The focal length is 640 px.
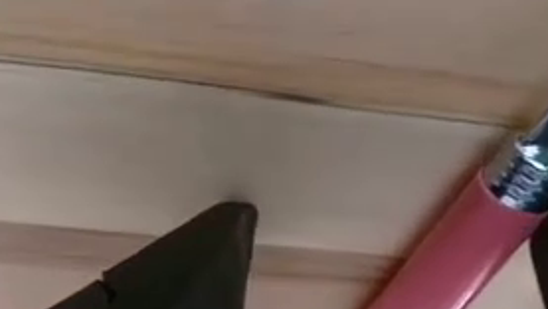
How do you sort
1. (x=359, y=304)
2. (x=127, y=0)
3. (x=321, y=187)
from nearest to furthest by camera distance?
1. (x=127, y=0)
2. (x=321, y=187)
3. (x=359, y=304)

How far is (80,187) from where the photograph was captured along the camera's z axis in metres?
0.104

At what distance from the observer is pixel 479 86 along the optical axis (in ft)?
0.291

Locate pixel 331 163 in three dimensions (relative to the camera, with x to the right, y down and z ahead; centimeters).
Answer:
(0.9, 0.1, 10.0)

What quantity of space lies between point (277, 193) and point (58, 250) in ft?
0.132

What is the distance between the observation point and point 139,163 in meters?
0.100

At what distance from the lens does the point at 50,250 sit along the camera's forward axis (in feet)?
0.377

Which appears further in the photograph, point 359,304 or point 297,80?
point 359,304

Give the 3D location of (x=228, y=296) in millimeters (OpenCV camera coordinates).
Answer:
(-6, 19, 91)

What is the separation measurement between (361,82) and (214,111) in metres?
0.021

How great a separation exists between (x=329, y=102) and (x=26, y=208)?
5.3 centimetres

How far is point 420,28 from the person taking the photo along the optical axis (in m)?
0.083

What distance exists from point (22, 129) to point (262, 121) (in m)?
0.034

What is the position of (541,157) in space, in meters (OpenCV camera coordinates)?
(0.039, 0.000, 0.090)

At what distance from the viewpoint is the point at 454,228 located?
0.102m

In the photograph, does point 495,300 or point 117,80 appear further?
point 495,300

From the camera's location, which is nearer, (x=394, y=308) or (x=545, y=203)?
(x=545, y=203)

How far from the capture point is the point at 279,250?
0.372 feet

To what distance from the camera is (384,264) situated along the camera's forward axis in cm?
11.6

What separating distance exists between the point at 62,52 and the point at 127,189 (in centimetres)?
2.6

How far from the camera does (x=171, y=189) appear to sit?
0.341 ft

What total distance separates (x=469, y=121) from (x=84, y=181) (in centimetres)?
6.0

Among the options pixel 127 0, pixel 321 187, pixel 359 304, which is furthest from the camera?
pixel 359 304
